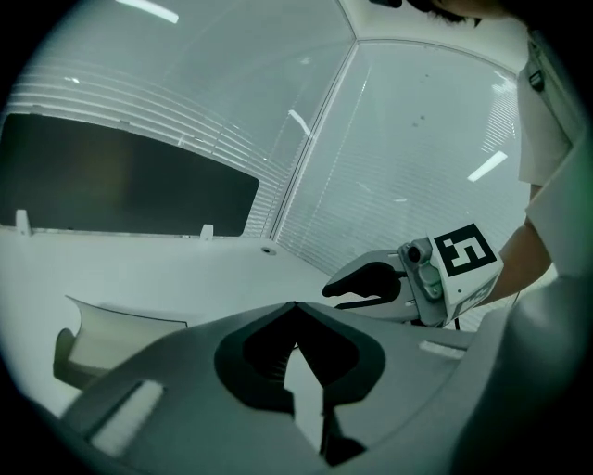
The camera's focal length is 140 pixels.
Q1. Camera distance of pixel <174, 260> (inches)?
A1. 10.1 in

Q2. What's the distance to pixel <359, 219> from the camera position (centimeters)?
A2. 53.3 cm

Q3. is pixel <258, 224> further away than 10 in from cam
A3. yes

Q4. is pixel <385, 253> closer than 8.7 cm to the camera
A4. no

